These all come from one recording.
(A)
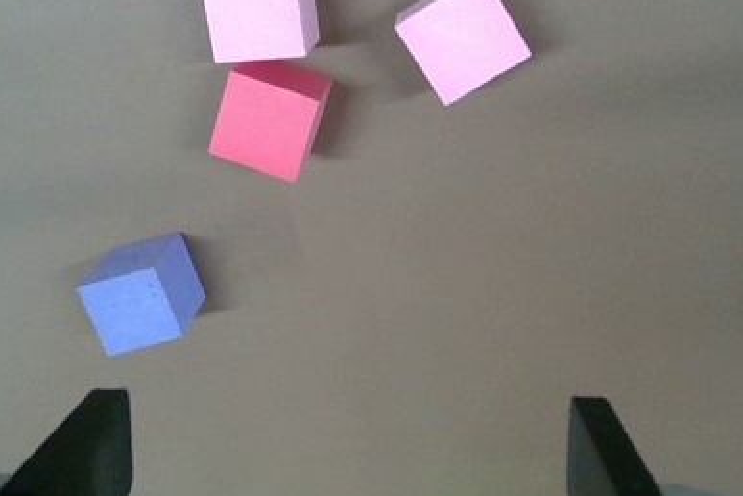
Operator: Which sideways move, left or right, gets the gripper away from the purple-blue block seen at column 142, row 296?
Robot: right
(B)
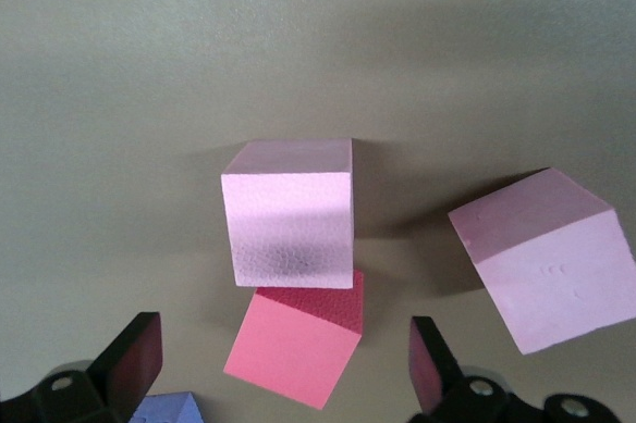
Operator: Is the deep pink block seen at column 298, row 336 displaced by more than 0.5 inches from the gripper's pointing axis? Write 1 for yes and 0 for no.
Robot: 1
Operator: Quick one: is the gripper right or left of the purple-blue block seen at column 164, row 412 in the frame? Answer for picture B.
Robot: right
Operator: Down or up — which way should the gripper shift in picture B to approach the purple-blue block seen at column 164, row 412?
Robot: down
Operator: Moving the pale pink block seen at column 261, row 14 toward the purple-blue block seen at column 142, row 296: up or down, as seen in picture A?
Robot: down
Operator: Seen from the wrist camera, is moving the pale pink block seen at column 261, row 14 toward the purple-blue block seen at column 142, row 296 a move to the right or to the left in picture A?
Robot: left
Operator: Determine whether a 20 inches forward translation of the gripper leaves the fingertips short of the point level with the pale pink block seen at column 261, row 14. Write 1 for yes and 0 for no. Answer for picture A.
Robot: 0
